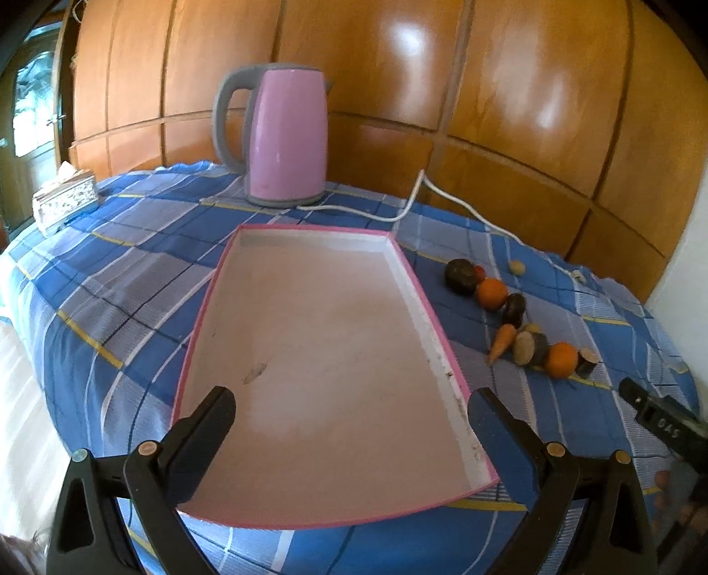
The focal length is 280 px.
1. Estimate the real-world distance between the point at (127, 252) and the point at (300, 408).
0.340 m
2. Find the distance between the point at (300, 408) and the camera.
0.177 m
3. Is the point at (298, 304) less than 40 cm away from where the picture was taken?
yes
